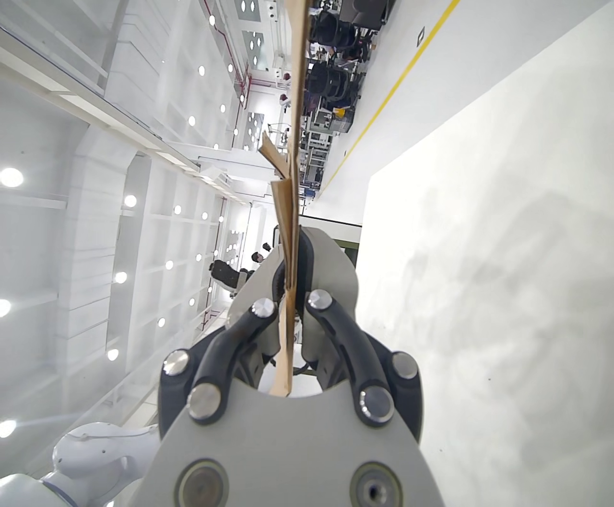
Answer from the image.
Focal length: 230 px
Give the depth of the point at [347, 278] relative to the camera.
9.9 centimeters
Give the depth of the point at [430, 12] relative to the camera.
161.4 centimeters
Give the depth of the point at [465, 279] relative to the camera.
24.7 centimeters
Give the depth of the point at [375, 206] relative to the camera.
57.9 centimeters
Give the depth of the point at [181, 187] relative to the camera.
545.7 centimeters
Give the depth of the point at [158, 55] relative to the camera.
377.3 centimeters
